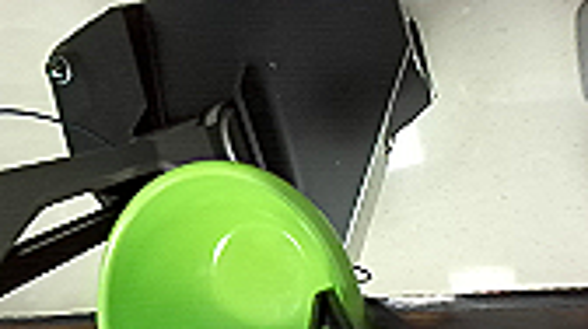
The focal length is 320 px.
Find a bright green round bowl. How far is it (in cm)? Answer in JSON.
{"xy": [225, 253], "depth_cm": 18.3}
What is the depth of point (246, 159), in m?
0.410
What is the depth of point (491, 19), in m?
0.604
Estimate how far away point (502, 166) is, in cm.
65.5
